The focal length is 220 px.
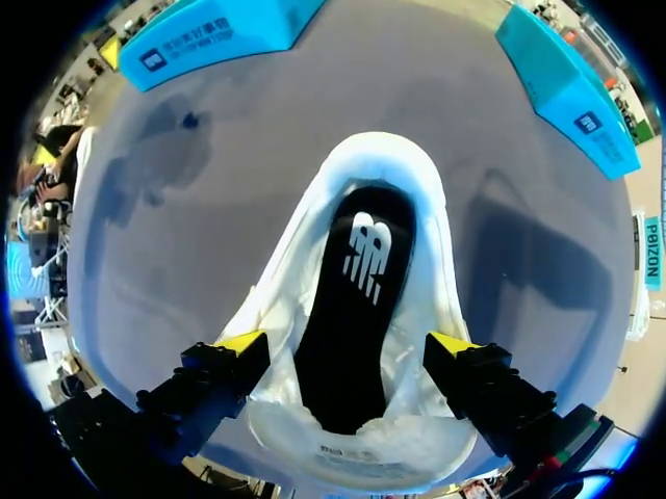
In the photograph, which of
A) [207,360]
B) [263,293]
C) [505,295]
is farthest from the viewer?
[505,295]

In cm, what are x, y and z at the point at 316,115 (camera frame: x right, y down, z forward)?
(-3.3, -14.9, 19.7)

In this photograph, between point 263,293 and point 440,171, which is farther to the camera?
point 440,171

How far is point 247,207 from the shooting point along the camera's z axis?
19.2 centimetres

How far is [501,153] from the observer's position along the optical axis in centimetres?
19.8

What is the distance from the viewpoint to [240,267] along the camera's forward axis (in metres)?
0.190

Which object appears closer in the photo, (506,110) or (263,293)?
(263,293)

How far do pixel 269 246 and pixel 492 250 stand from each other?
224 millimetres

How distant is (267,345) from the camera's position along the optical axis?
98mm

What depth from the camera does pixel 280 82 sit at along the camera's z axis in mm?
199

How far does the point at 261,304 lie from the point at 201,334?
15.6 centimetres

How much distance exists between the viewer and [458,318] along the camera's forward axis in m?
0.099

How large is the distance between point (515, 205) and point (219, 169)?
33.7cm

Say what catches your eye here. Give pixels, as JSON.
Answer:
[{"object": "black insole", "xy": [359, 301]}, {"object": "shoe", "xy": [416, 208]}]

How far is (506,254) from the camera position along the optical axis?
194mm

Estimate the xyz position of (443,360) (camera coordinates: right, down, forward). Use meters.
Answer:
(0.042, 0.045, 0.081)

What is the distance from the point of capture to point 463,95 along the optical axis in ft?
0.661

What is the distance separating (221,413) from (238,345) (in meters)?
0.032
